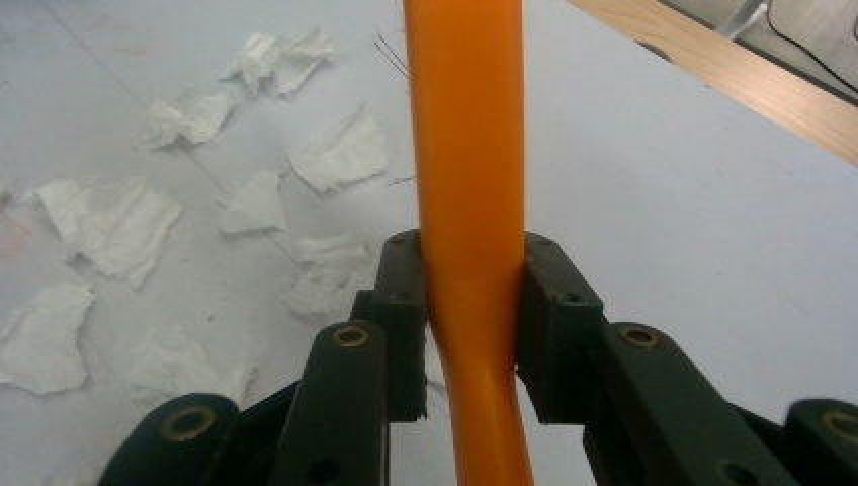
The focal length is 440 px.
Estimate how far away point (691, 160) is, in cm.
27.8
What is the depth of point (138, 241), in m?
0.219
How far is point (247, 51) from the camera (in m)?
0.295
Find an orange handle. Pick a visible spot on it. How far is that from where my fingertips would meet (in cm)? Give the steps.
Where the fingertips would meet: at (462, 276), depth ≈ 11.2 cm
Orange handle: at (466, 65), depth ≈ 7.9 cm
Ahead = object depth − fingertip depth = 7.9 − 11.2 = -3.3 cm
Right of the fingertips ≈ -0.2 cm
Down from the fingertips ≈ -4.0 cm
Straight-line distance = √(ahead² + right² + down²) = √((-3.3)² + (-0.2)² + (-4.0)²) = 5.2 cm
